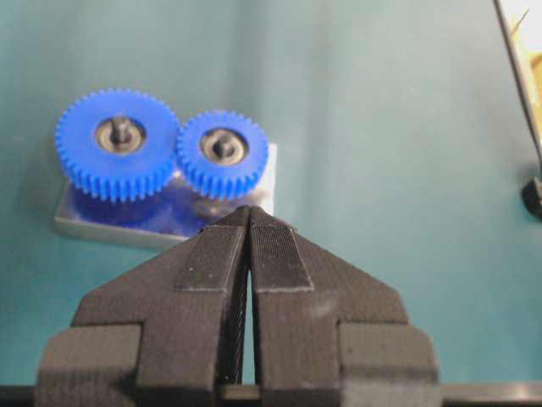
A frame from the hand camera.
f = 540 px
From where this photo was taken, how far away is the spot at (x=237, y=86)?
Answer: around 0.504 m
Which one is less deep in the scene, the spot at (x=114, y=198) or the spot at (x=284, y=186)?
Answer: the spot at (x=114, y=198)
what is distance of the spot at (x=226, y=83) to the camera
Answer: around 0.503 m
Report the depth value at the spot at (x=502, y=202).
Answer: around 0.492 m
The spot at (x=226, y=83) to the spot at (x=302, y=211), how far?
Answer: around 0.149 m
